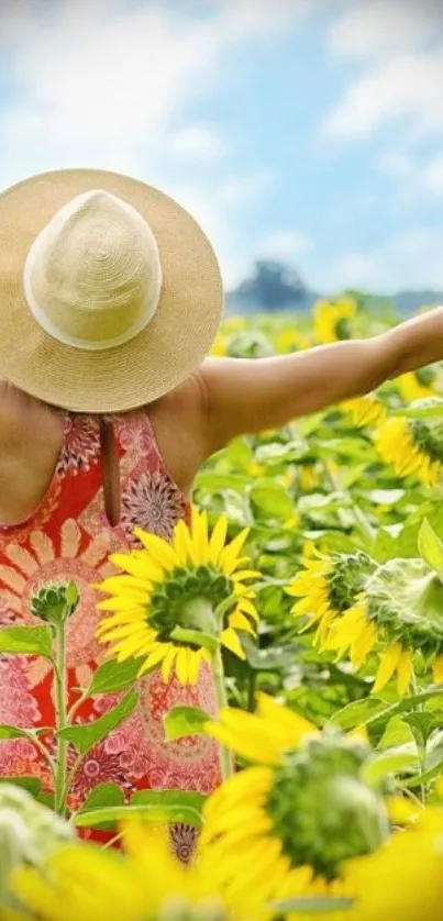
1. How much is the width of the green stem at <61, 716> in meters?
0.01 m
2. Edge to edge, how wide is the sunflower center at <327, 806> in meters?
0.11 m
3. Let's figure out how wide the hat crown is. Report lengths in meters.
0.19 m
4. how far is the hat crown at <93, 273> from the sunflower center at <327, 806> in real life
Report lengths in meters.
1.71 m
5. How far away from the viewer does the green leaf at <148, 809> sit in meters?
2.26 m
